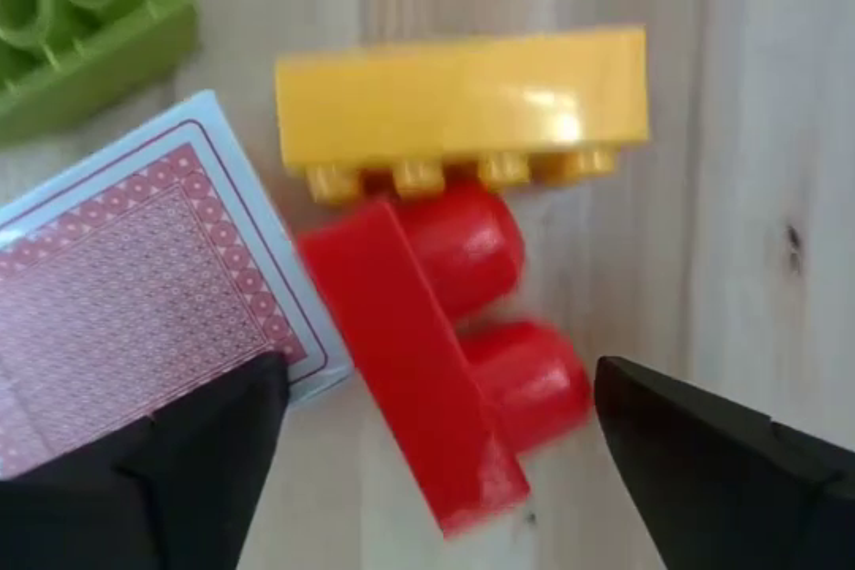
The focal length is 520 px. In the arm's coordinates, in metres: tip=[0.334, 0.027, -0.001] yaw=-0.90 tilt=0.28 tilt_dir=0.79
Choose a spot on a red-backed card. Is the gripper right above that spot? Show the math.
Red-backed card: pixel (94, 317)
Going straight down, the gripper lands at: (443, 374)
Offset right in the image ≈ -0.070 m
Offset up in the image ≈ 0.013 m
Image right, in the arm's axes = (cos(yaw), sin(yaw)) = (cos(-0.90), sin(-0.90)) = (0.622, -0.783)
Image up, in the arm's axes = (-sin(yaw), cos(yaw)) = (0.783, 0.622)
Move = offset right · image right + offset up · image up = -0.070 · (0.622, -0.783) + 0.013 · (0.783, 0.622) = (-0.033, 0.063) m
Goal = tip + move = (0.334, 0.027) + (-0.033, 0.063) = (0.301, 0.090) m
Length of the move = √((-0.033)² + 0.063²) = 0.071 m
Lined up (within 0.02 m)? 0.071 ≥ 0.02, so no
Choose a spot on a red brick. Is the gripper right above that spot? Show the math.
Red brick: pixel (439, 372)
Going straight down, the gripper lands at: (443, 374)
Offset right in the image ≈ -0.002 m
Offset up in the image ≈ 0.004 m
Image right, in the arm's axes = (cos(yaw), sin(yaw)) = (cos(-0.90), sin(-0.90)) = (0.622, -0.783)
Image up, in the arm's axes = (-sin(yaw), cos(yaw)) = (0.783, 0.622)
Move = offset right · image right + offset up · image up = -0.002 · (0.622, -0.783) + 0.004 · (0.783, 0.622) = (0.002, 0.004) m
Goal = tip + move = (0.334, 0.027) + (0.002, 0.004) = (0.336, 0.031) m
Length of the move = √(0.002² + 0.004²) = 0.004 m
Lined up (within 0.02 m)? 0.004 < 0.02, so yes
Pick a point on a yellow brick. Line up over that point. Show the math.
Yellow brick: pixel (464, 97)
Going straight down, the gripper lands at: (443, 374)
Offset right in the image ≈ 0.002 m
Offset up in the image ≈ 0.051 m
Image right, in the arm's axes = (cos(yaw), sin(yaw)) = (cos(-0.90), sin(-0.90)) = (0.622, -0.783)
Image up, in the arm's axes = (-sin(yaw), cos(yaw)) = (0.783, 0.622)
Move = offset right · image right + offset up · image up = 0.002 · (0.622, -0.783) + 0.051 · (0.783, 0.622) = (0.041, 0.030) m
Goal = tip + move = (0.334, 0.027) + (0.041, 0.030) = (0.375, 0.057) m
Length of the move = √(0.041² + 0.030²) = 0.051 m
Lined up before the move (within 0.02 m)? 0.051 ≥ 0.02, so no
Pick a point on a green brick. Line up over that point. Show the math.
Green brick: pixel (29, 57)
Going straight down, the gripper lands at: (443, 374)
Offset right in the image ≈ -0.081 m
Offset up in the image ≈ 0.063 m
Image right, in the arm's axes = (cos(yaw), sin(yaw)) = (cos(-0.90), sin(-0.90)) = (0.622, -0.783)
Image up, in the arm's axes = (-sin(yaw), cos(yaw)) = (0.783, 0.622)
Move = offset right · image right + offset up · image up = -0.081 · (0.622, -0.783) + 0.063 · (0.783, 0.622) = (-0.001, 0.103) m
Goal = tip + move = (0.334, 0.027) + (-0.001, 0.103) = (0.333, 0.130) m
Length of the move = √((-0.001)² + 0.103²) = 0.103 m
Lined up before the move (within 0.02 m)? 0.103 ≥ 0.02, so no
